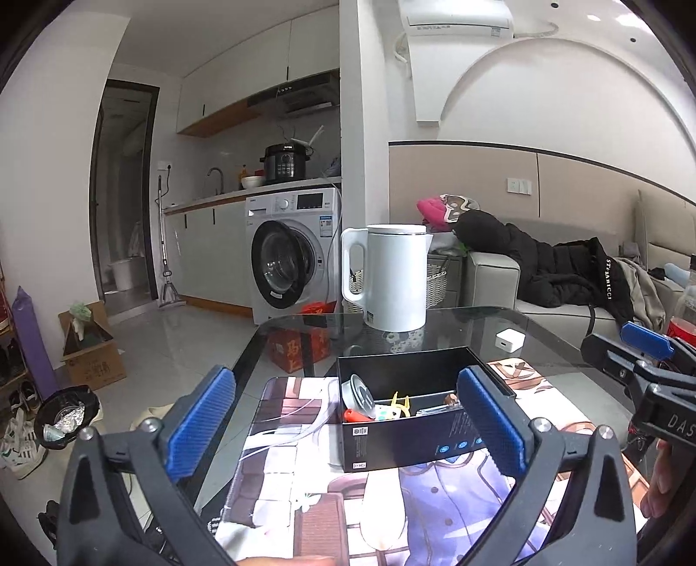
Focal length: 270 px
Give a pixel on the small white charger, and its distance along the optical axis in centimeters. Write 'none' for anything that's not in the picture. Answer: (510, 340), 43.7 cm
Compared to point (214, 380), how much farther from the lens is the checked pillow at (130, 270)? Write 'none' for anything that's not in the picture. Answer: none
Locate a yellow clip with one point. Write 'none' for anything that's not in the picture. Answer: (406, 409)
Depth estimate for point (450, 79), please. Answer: 130.0 cm
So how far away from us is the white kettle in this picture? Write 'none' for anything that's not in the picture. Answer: 54.5 cm
